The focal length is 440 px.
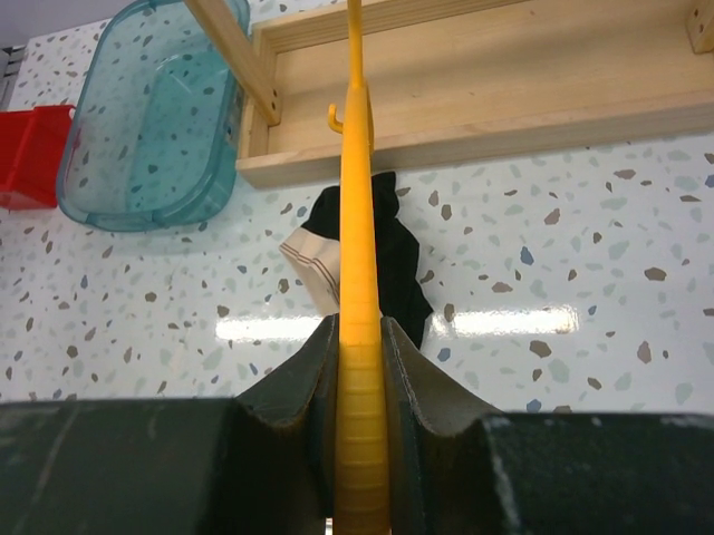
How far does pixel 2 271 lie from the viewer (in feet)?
2.220

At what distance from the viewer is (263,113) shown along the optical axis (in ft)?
1.916

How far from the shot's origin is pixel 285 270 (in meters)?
0.546

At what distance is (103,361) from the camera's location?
578mm

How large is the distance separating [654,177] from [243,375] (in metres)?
0.508

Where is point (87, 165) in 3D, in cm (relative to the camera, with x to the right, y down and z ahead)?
(-44.6, -17.5, 69.6)

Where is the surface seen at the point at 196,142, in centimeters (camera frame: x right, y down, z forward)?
(-25.1, -19.6, 64.8)

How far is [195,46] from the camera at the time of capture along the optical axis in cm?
71.0

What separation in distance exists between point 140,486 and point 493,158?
0.533 meters

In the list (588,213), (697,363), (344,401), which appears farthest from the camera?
(588,213)

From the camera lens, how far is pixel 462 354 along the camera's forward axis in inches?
18.20

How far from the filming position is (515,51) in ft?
1.787

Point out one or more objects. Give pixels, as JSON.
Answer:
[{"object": "bare yellow hanger", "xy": [357, 167]}]

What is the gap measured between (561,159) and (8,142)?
0.837 meters

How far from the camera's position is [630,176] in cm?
47.0

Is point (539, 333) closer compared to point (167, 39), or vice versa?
point (539, 333)

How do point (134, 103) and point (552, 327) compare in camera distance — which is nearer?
point (552, 327)

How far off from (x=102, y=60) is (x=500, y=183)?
61.1cm
